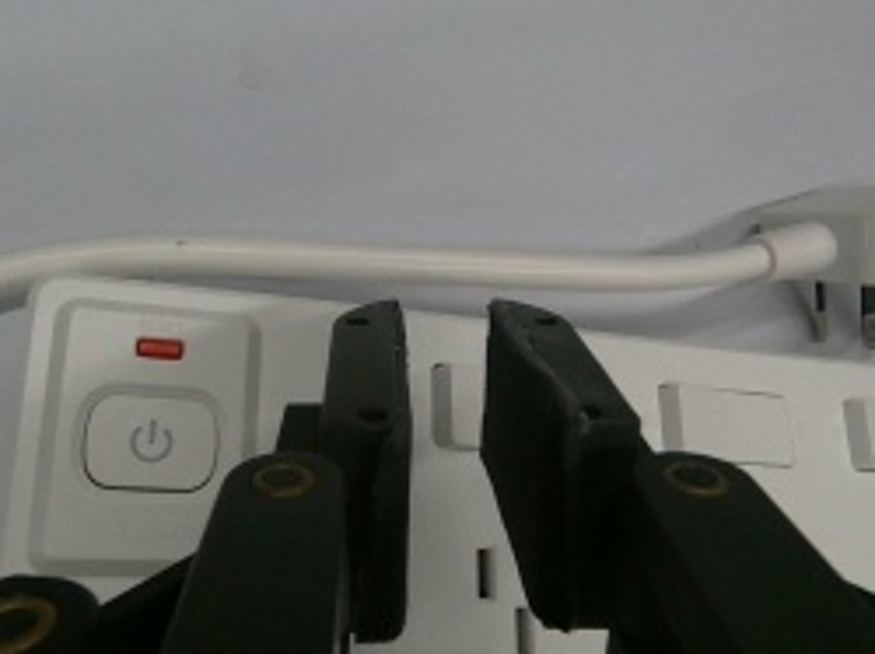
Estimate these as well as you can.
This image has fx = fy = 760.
From the image, the width of the power button is estimated at 1.8 centimetres.
The small red indicator is at a depth of 11.1 centimetres.
